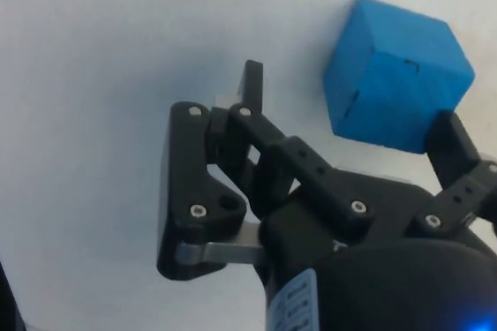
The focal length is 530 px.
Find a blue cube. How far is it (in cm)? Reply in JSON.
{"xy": [399, 69], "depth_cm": 22.8}
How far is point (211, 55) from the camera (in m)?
0.290
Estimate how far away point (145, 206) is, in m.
0.371
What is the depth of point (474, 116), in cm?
31.2
